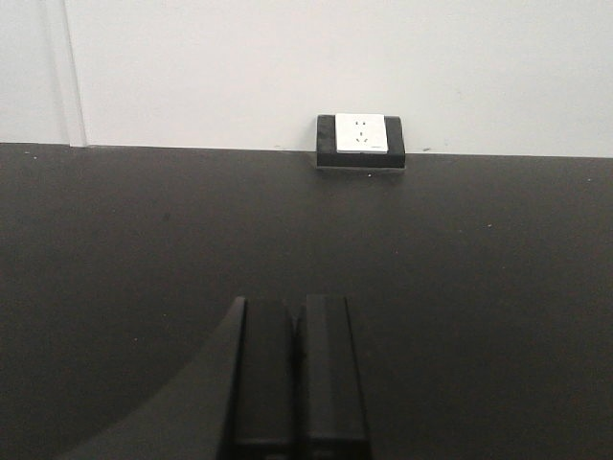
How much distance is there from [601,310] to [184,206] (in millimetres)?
473

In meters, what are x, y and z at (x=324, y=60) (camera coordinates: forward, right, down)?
(0.788, 0.046, -0.247)

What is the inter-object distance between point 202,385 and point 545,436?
0.301 meters

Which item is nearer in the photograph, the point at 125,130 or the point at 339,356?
the point at 339,356

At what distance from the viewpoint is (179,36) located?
77.6cm

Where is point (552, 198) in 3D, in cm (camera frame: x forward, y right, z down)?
(66.9, 36.0, -1.4)

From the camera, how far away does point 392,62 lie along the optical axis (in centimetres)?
78.7

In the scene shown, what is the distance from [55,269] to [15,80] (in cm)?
50.3

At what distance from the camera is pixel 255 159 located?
31.70 inches

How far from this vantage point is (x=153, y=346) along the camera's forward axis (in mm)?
368

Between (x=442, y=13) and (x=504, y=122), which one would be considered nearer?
(x=442, y=13)

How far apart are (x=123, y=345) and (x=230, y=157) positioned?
18.92 inches

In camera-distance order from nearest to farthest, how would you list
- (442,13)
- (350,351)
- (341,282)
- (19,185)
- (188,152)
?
(350,351), (341,282), (19,185), (442,13), (188,152)

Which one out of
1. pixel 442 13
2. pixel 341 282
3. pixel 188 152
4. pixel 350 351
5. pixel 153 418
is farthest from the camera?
pixel 188 152

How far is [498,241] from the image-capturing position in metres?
0.549

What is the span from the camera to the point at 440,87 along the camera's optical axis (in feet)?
2.634

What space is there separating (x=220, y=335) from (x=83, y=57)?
0.820 metres

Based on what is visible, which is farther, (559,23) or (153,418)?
(559,23)

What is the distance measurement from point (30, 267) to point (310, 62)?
0.526 m

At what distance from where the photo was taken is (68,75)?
2.620 feet

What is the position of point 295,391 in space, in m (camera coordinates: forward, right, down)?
(0.084, 0.000, 0.033)

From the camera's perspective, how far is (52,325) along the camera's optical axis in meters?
0.388

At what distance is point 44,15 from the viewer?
761mm
